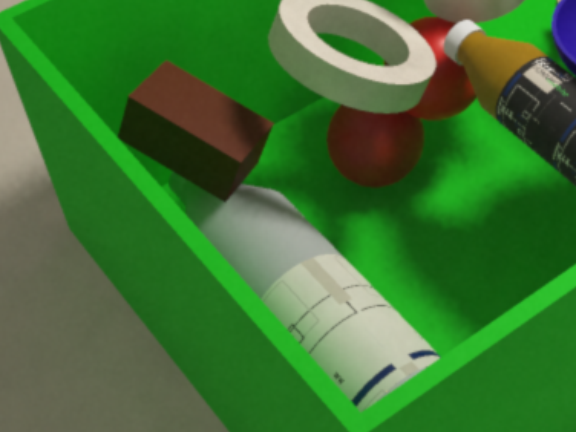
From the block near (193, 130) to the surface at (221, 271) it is 20.3 centimetres.
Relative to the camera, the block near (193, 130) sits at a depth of 80.2 centimetres.
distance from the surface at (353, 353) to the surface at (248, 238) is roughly 12.1 centimetres
